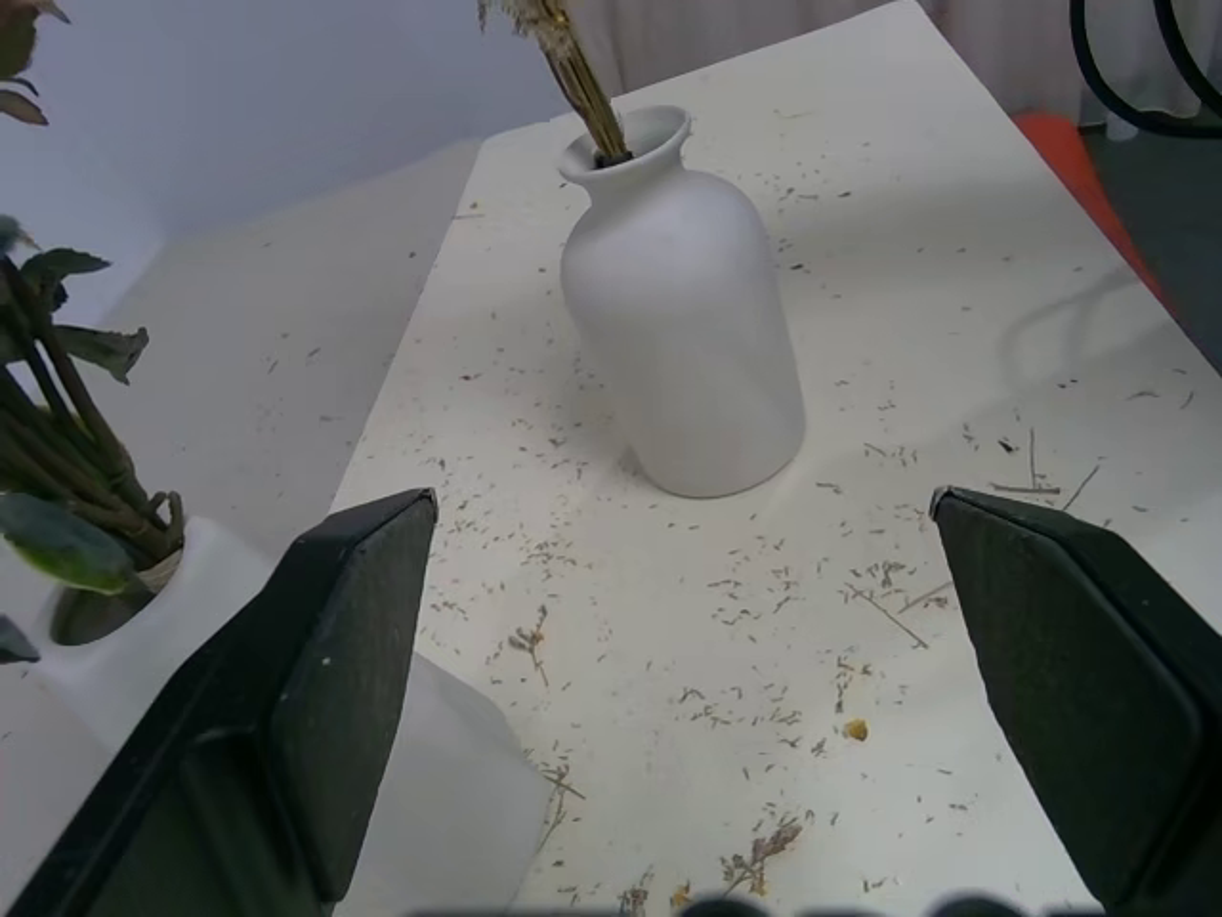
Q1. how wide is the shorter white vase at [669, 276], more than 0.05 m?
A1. Yes

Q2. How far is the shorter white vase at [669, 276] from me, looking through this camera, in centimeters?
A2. About 23.5 cm from the camera.

